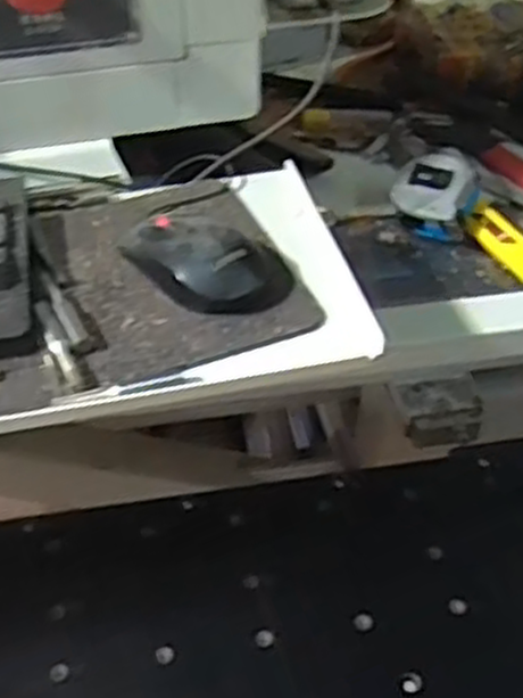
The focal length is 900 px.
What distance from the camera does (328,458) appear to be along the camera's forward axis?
1.376m

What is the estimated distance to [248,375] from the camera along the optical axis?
51.9cm

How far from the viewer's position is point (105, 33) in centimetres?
61.1

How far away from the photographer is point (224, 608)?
665mm

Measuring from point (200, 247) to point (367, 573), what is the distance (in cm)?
29.3

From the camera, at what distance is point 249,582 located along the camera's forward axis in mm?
680

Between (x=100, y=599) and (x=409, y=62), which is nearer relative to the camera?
(x=100, y=599)

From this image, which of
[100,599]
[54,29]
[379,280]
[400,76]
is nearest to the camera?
[54,29]

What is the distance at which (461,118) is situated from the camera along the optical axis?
92.4 cm

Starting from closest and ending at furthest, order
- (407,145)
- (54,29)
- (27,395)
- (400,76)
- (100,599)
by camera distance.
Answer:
(27,395), (54,29), (100,599), (407,145), (400,76)

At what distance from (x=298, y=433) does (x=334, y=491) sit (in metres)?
0.853

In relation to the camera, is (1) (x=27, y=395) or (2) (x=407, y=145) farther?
(2) (x=407, y=145)

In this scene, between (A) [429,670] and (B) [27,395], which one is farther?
(A) [429,670]

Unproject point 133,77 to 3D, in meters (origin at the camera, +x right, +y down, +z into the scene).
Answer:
(-0.093, -0.197, 0.641)

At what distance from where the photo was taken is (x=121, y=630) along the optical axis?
25.67 inches

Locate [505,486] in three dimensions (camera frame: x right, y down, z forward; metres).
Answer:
(0.199, 0.111, 0.764)

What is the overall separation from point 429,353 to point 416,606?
18.2cm

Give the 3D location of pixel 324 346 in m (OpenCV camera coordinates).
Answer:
(0.037, -0.002, 0.533)

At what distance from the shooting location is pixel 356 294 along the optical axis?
55.8 cm

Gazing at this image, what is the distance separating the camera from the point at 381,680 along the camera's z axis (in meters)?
0.634

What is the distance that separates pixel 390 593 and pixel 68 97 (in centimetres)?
43.2

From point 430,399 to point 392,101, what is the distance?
377 mm

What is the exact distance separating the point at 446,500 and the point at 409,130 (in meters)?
0.372
